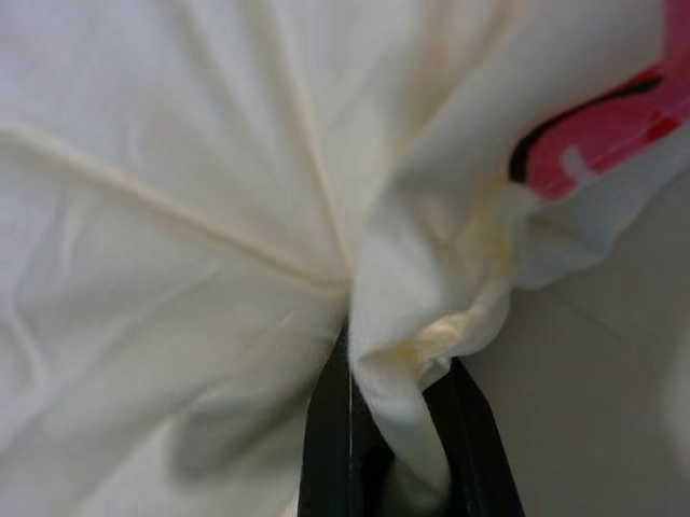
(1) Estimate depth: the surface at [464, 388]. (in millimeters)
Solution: 68 millimeters or so.
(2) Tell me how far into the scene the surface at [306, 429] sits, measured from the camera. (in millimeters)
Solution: About 65 millimeters from the camera.
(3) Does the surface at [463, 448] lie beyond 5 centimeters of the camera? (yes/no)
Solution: yes
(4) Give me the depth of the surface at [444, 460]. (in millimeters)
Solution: It's about 65 millimeters away.
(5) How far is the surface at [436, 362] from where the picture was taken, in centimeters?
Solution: Looks like 7 centimeters.
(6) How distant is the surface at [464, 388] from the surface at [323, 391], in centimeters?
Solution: The distance is about 2 centimeters.
